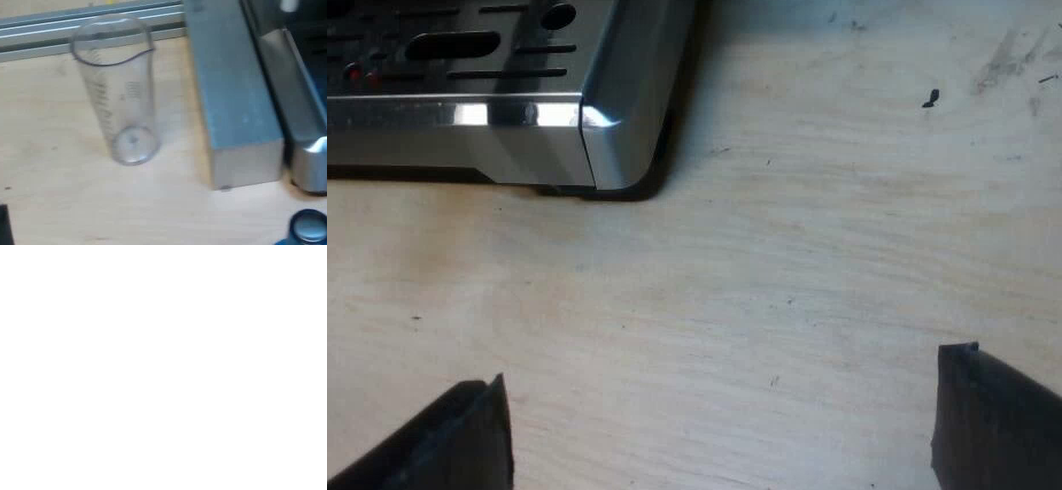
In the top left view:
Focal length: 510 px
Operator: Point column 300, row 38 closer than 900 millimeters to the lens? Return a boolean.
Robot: true
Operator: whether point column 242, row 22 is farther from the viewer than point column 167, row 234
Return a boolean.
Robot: true
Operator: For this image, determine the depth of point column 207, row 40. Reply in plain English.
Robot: The camera sees point column 207, row 40 at a depth of 425 millimeters.
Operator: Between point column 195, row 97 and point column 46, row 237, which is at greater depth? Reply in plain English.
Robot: Between point column 46, row 237 and point column 195, row 97, the one that lies farther from the camera is point column 195, row 97.
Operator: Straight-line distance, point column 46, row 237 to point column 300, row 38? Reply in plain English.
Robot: Straight-line distance, point column 46, row 237 to point column 300, row 38: 245 millimeters.
